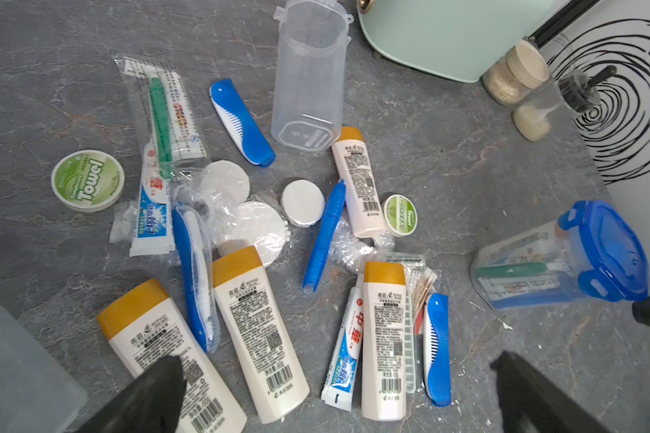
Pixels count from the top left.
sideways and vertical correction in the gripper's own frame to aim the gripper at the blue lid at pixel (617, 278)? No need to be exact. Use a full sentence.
The in-plane displacement from the gripper axis to the blue lid at pixel (617, 278) amounts to 23 centimeters to the right and 11 centimeters down.
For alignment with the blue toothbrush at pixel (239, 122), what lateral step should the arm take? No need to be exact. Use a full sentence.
The left/right displacement of the blue toothbrush at pixel (239, 122) relative to the tool tip is 10 centimeters to the left.
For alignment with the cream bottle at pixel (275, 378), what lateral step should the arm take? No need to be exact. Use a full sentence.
The left/right displacement of the cream bottle at pixel (275, 378) relative to the tool tip is 5 centimeters to the left.
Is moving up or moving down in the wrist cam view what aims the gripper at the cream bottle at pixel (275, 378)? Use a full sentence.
As shown by the wrist cam, the gripper reaches the cream bottle at pixel (275, 378) in aim by moving down.
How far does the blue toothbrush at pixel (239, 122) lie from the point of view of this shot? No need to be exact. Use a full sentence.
Along the camera's viewing axis, the blue toothbrush at pixel (239, 122) is 34 centimeters out.
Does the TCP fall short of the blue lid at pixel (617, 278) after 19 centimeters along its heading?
No
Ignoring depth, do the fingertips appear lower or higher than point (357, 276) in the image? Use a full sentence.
In the image, the fingertips appear lower than point (357, 276).
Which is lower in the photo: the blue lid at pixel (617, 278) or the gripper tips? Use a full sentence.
In the photo, the gripper tips appear lower than the blue lid at pixel (617, 278).
